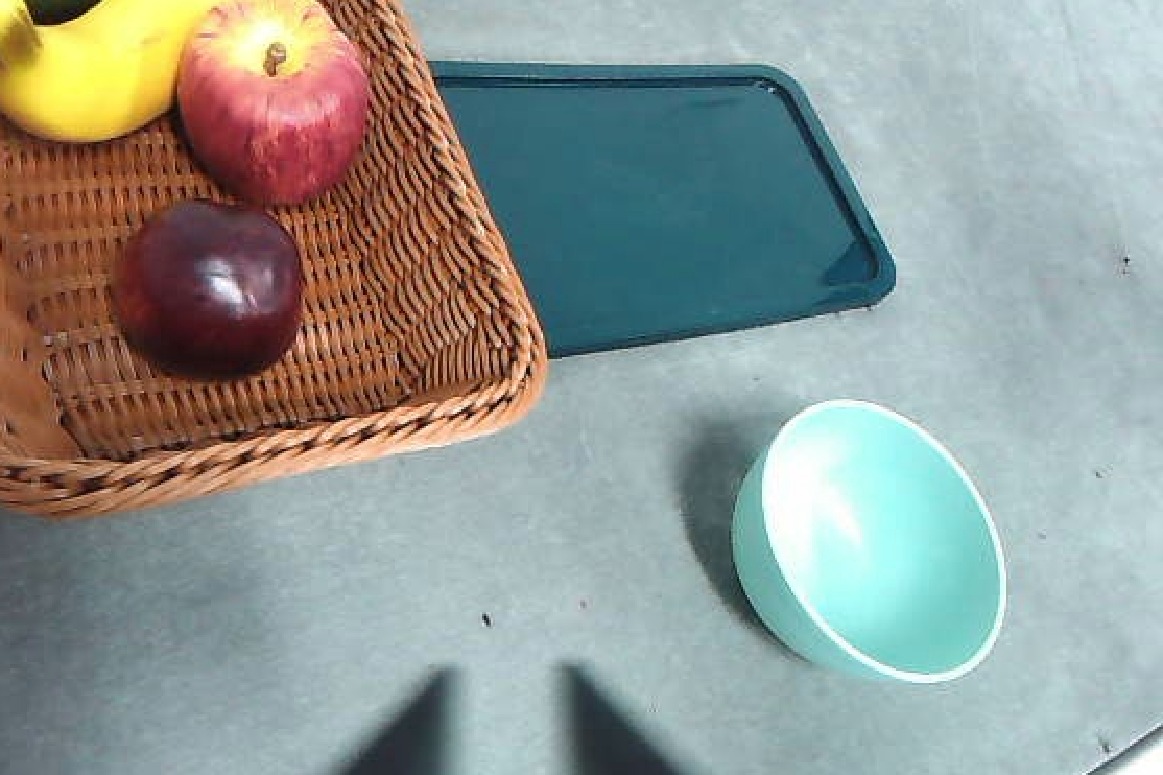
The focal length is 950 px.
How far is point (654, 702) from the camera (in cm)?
38.0
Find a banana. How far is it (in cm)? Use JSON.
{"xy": [109, 55], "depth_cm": 33.2}
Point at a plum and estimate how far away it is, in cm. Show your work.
Location: (207, 287)
Edge pixels: (111, 291), (301, 291)
Apparent size = 301 - 111 = 190 px
Physical size ≈ 6.3 cm
Distance = focal length * physical size / apparent size = 950 * 6.3 / 190 = 31.5 cm
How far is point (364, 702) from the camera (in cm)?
33.5
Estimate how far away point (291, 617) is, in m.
0.337
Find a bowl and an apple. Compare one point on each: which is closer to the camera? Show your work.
Bowl: pixel (871, 539), depth ≈ 45.6 cm
Apple: pixel (276, 90), depth ≈ 33.6 cm
Compare the depths: 33.6 < 45.6
Answer: apple
